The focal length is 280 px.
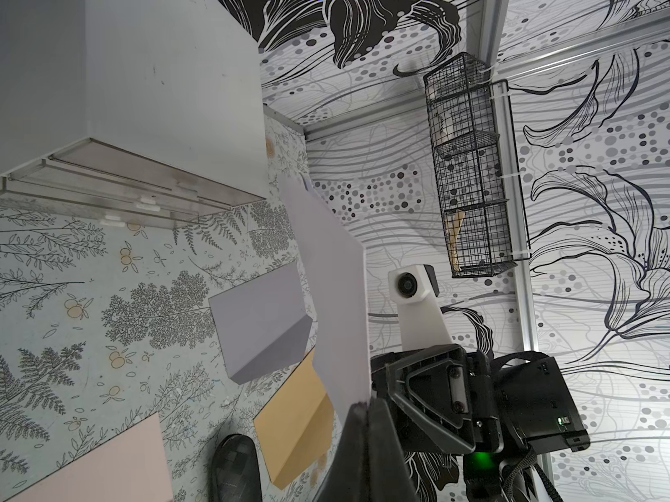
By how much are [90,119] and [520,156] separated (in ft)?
2.219

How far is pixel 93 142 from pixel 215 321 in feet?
0.902

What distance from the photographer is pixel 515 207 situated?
0.559m

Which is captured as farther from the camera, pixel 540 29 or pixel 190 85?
pixel 540 29

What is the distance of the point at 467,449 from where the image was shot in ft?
0.555

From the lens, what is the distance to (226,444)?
14.74 inches

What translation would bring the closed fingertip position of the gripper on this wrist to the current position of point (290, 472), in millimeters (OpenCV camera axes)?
(-83, 304, 396)

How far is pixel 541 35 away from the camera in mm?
474

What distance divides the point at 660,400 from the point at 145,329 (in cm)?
89.3

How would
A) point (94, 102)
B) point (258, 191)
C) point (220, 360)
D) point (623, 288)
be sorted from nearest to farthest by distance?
point (94, 102) → point (258, 191) → point (220, 360) → point (623, 288)

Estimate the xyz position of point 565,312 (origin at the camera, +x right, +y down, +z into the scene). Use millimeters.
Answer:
(494, 123, 557)

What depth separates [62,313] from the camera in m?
0.271

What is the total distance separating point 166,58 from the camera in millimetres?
221

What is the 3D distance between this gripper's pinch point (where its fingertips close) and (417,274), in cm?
16.7

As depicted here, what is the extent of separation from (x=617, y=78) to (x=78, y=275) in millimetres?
870

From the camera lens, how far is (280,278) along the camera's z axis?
0.549 m

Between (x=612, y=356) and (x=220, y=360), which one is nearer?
(x=220, y=360)

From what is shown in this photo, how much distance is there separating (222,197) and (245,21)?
0.858ft

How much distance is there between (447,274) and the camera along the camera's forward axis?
657 millimetres

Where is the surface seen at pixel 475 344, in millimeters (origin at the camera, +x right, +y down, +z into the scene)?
(337, 208, 641)

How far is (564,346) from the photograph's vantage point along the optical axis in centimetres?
56.3

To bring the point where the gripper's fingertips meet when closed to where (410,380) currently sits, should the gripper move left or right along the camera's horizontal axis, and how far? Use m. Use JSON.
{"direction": "right", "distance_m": 0.044}

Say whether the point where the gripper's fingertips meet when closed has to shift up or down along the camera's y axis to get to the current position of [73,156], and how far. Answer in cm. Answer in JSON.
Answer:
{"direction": "up", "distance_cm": 10.5}

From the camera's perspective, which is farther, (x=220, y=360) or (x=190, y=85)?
(x=220, y=360)

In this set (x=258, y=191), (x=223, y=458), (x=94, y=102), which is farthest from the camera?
(x=223, y=458)

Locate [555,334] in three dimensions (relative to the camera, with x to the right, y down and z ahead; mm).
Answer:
(481, 171, 568)

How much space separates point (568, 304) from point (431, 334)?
0.526m
